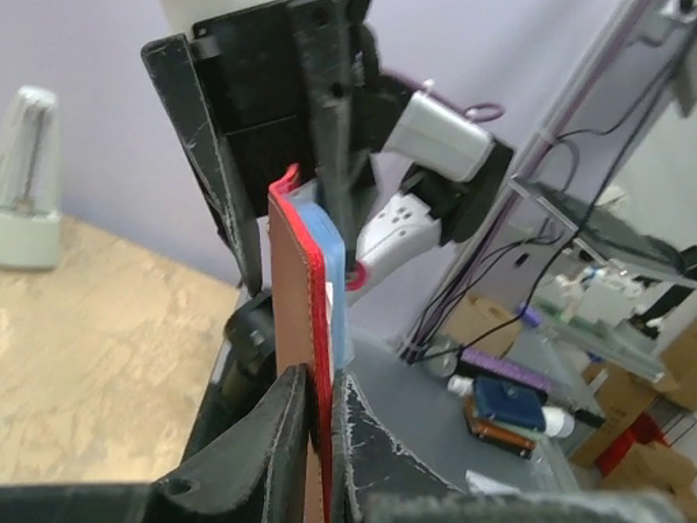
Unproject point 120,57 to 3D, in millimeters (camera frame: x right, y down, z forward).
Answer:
(-305, -271, 719)

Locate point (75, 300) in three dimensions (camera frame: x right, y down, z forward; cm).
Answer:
(-33.4, 4.8, 64.3)

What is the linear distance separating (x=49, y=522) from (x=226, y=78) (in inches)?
9.97

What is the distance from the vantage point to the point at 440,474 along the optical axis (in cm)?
68.3

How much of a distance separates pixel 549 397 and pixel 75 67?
909 mm

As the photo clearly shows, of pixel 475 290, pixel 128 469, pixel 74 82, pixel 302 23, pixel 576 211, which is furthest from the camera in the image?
pixel 475 290

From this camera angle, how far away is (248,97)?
0.26m

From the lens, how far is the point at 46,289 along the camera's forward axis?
25.02 inches

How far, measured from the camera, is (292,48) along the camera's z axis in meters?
0.25

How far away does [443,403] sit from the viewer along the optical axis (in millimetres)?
830

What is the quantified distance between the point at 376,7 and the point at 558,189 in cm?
33.5

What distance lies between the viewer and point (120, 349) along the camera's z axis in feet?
2.00

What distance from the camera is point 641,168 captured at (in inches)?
90.62

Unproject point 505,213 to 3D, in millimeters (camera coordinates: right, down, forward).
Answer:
(232, -70, 786)

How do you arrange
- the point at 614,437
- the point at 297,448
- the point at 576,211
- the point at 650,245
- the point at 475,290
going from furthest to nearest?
the point at 614,437, the point at 475,290, the point at 650,245, the point at 576,211, the point at 297,448

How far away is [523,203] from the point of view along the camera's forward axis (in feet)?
2.66

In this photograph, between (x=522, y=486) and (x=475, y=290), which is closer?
(x=522, y=486)

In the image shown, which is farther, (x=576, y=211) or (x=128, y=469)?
(x=576, y=211)

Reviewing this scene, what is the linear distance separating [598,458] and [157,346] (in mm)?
2607

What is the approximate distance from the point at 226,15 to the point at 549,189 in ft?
1.83

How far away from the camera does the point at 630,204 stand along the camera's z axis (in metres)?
2.37

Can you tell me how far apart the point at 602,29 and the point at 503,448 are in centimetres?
60.3

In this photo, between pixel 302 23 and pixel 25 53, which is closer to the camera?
pixel 302 23
